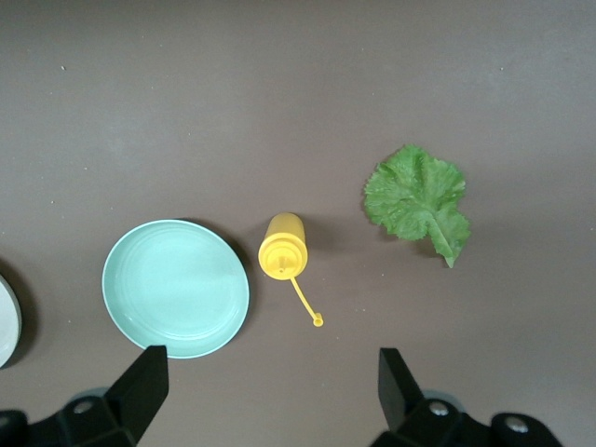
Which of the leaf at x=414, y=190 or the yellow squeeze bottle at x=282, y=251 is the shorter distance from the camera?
the yellow squeeze bottle
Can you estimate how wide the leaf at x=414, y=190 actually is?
~14.0cm
